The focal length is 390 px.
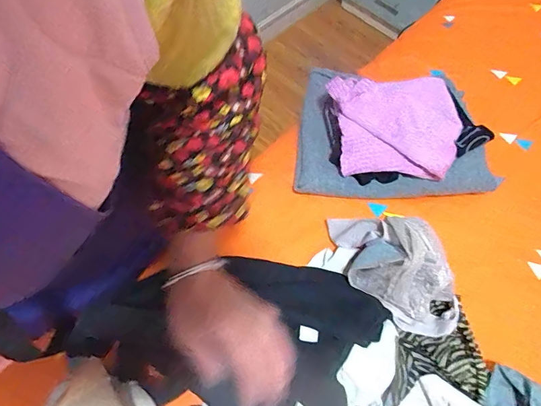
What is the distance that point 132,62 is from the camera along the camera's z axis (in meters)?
0.14

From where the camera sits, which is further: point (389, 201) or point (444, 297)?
point (389, 201)

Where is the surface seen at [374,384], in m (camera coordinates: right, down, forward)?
(0.129, 0.224, 0.478)

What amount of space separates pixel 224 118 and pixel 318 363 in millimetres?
287

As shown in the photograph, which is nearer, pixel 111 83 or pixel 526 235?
pixel 111 83

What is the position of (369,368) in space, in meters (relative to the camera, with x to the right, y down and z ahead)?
(0.125, 0.208, 0.487)

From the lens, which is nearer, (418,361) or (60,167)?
(60,167)

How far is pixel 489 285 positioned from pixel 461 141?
222 millimetres

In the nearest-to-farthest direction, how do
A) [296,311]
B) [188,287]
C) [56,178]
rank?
[56,178], [188,287], [296,311]

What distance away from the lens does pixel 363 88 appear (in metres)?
0.60

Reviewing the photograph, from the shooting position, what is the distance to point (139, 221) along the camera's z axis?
47.1cm

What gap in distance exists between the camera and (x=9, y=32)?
0.11m

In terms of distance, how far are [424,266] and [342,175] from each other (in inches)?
7.66

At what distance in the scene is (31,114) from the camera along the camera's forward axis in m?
0.13

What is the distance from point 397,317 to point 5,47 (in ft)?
1.64

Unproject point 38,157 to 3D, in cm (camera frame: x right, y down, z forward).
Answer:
(-8.7, -1.7, 14.7)

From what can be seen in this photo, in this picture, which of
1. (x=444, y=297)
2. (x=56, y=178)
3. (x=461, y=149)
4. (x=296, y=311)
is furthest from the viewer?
(x=461, y=149)

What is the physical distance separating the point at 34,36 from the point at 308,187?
50.5cm

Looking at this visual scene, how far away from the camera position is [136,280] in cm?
49.5

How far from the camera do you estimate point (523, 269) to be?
0.58 m

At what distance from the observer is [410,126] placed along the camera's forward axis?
57.5 centimetres

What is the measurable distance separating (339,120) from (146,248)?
343 millimetres

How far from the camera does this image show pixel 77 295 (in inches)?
17.66
